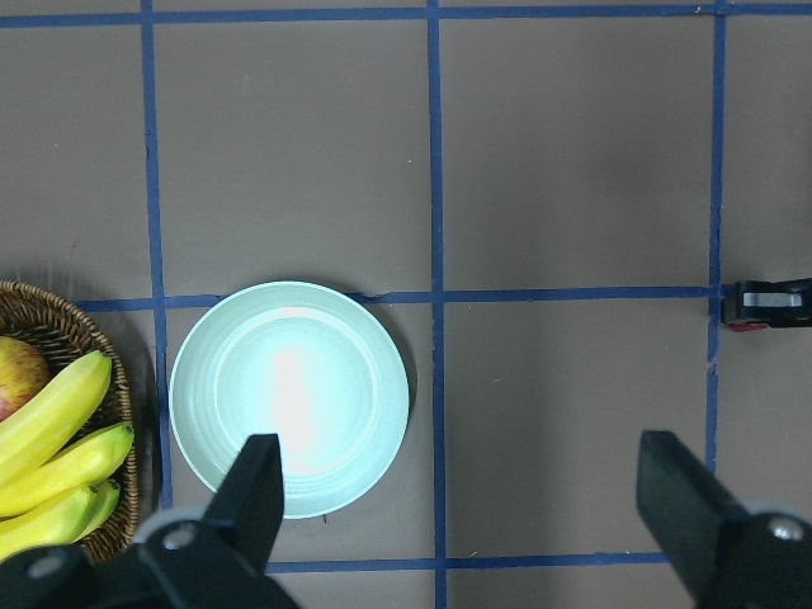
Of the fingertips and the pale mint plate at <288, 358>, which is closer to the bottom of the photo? The fingertips are closer to the bottom edge than the pale mint plate at <288, 358>.
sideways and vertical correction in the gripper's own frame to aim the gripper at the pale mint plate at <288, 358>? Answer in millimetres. Aligning the claw with the pale mint plate at <288, 358> in gripper coordinates takes 128 millimetres left and 81 millimetres down.
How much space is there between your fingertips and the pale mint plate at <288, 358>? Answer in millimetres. The pale mint plate at <288, 358> sits 369 millimetres from the gripper's fingertips.
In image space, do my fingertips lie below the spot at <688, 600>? No.
